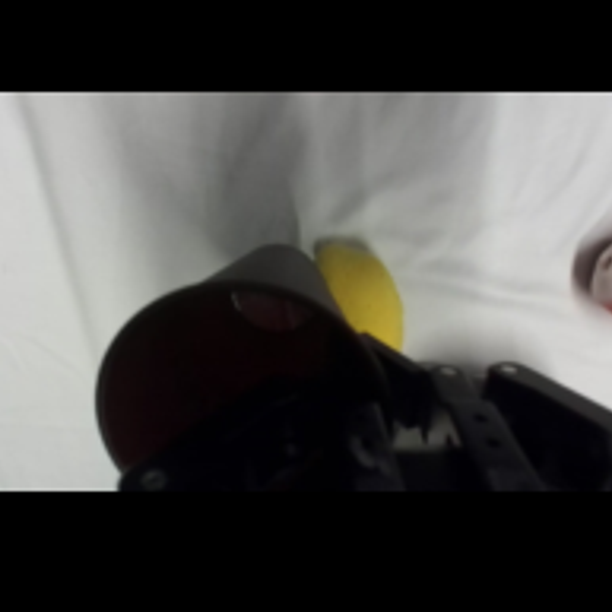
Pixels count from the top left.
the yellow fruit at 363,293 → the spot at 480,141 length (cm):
14.0
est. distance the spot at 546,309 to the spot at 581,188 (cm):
9.9
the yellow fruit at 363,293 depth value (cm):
26.4
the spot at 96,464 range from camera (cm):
32.1
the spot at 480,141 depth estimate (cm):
27.8
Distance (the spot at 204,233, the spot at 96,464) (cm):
22.1
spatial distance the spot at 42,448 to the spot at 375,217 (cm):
32.4
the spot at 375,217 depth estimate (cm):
28.5
